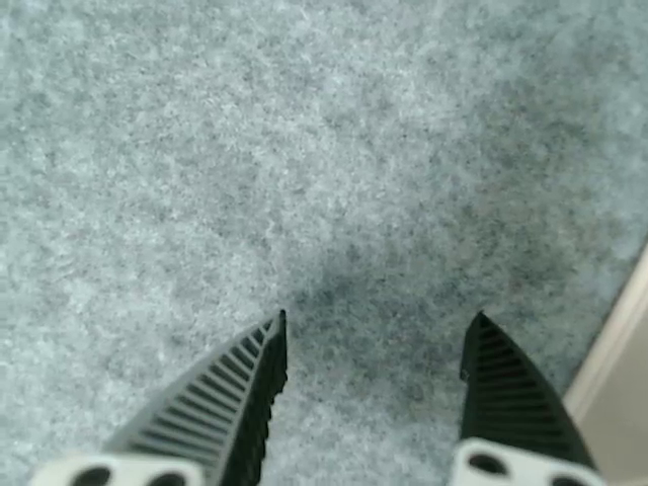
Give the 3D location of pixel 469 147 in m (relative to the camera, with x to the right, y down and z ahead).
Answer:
(0.044, -0.027, 0.132)

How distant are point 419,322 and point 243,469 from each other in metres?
0.08

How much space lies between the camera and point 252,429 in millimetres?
95

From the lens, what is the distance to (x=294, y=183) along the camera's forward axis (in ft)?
0.45

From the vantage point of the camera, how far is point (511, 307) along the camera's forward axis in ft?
0.47

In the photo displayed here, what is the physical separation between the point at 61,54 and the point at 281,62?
0.201 feet

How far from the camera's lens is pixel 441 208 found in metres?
0.14

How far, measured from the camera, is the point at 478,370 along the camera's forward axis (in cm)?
10.1

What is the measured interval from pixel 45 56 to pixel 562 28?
0.464ft

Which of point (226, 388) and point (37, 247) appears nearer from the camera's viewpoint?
point (226, 388)

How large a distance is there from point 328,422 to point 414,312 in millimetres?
49

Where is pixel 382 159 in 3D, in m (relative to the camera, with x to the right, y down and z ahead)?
(0.019, -0.024, 0.134)

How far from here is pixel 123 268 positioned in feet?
0.47

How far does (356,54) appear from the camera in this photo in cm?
12.7

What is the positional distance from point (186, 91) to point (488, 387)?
0.355 ft

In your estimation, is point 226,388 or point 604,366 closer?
point 226,388

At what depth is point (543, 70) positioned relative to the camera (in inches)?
4.97

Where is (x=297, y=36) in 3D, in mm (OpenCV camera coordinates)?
(-5, -56, 126)

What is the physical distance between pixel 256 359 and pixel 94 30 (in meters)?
0.10

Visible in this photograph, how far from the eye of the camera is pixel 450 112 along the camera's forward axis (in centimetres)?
13.0

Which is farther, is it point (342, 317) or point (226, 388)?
point (342, 317)
